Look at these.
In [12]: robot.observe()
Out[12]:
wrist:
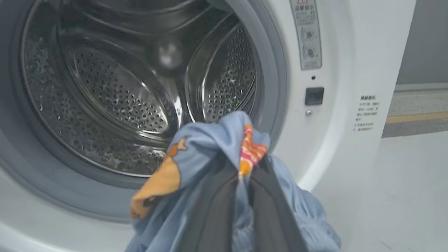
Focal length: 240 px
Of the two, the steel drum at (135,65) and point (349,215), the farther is the steel drum at (135,65).
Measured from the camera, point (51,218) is 32.3 cm away.
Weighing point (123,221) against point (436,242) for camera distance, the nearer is point (123,221).
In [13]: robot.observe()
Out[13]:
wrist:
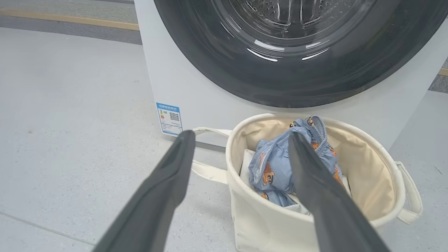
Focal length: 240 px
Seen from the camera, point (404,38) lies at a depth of 33.2 cm.
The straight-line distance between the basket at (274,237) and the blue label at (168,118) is 42.8 cm.
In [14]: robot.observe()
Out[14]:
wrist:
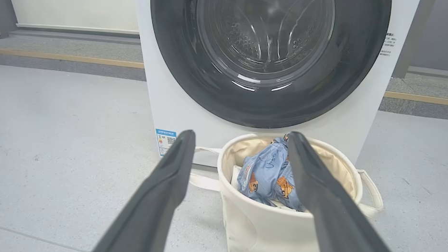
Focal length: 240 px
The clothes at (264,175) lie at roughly 52.4 cm from the camera.
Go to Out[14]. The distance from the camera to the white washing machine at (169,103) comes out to 69.2 cm.
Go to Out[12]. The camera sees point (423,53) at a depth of 119.3 cm.
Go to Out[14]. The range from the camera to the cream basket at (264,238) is 50.2 cm.
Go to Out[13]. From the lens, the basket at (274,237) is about 42.0 cm away.
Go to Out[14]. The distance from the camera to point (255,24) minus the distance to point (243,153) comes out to -11.8 cm.
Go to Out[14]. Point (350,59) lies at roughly 45.8 cm from the camera.
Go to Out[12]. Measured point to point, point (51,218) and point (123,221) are 8.7 cm apart.
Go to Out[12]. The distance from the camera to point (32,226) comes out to 32.3 cm.
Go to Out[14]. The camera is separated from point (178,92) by 66.4 cm.
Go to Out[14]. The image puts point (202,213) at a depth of 69.0 cm.
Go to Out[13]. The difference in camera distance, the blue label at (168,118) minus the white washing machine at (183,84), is 10.7 cm.
